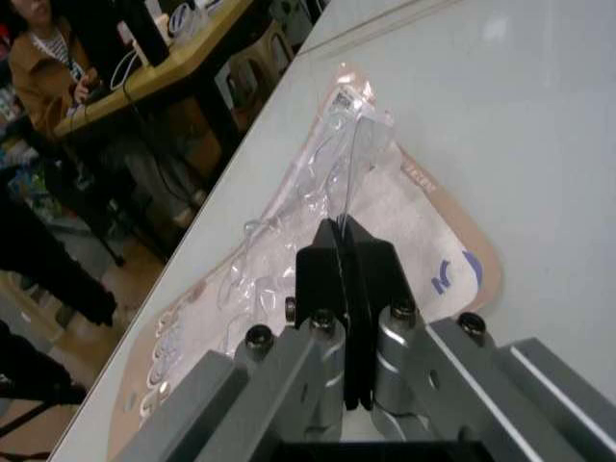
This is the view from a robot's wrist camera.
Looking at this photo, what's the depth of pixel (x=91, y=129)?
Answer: From where the picture was taken, pixel (x=91, y=129) is about 4.1 feet away.
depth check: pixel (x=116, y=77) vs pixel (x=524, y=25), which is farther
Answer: In terms of distance to the camera, between pixel (x=116, y=77) and pixel (x=524, y=25) the larger belongs to pixel (x=116, y=77).
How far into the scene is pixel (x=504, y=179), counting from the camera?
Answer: The distance between the lens and pixel (x=504, y=179) is 0.5 feet.
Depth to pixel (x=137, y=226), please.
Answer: Seen from the camera, pixel (x=137, y=226) lies at a depth of 5.5 feet.
